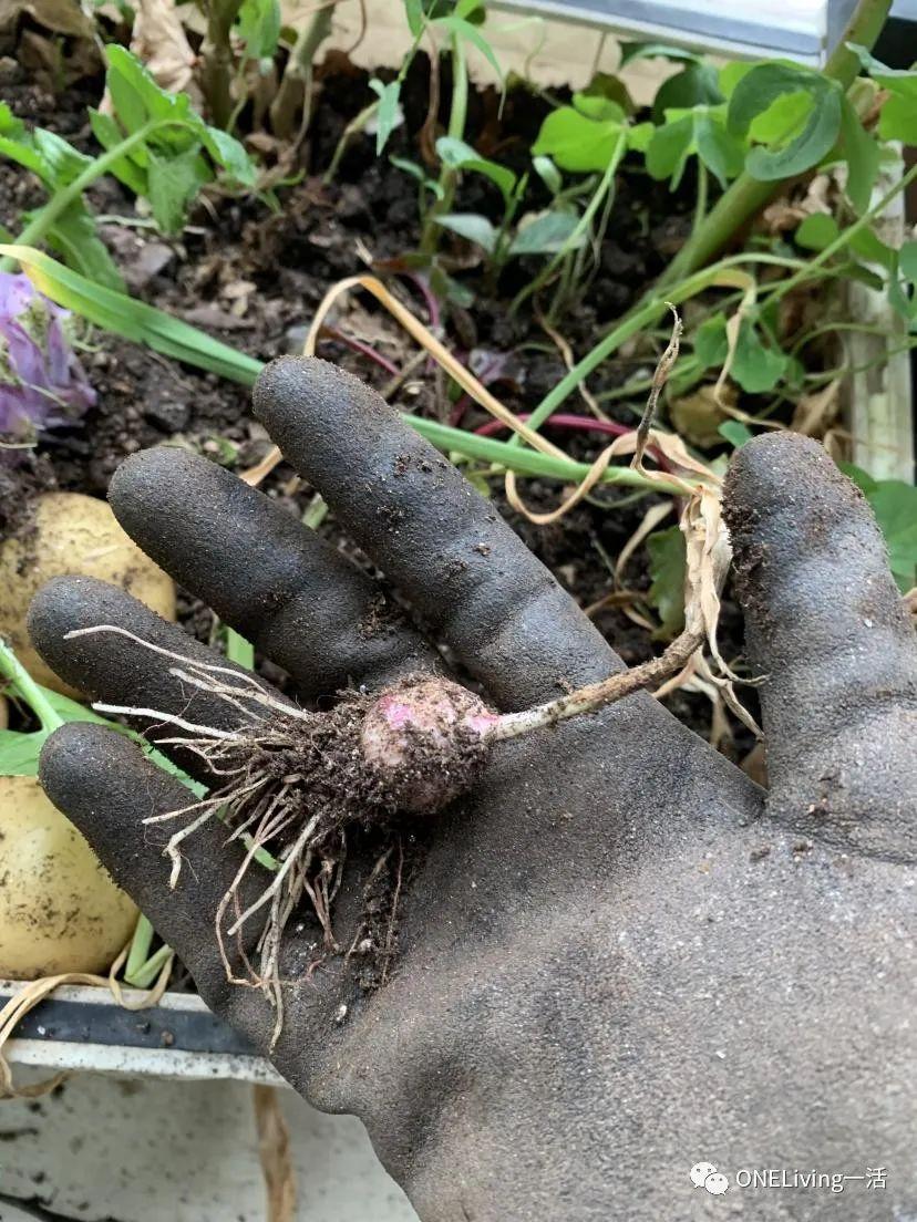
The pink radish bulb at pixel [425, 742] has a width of 2.4 cm.
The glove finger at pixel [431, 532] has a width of 2.2 cm.
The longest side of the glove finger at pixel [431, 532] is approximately 8.1 cm.
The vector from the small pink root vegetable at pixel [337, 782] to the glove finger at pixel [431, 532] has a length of 4.8 cm.
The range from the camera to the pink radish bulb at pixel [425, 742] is 23.0 cm.
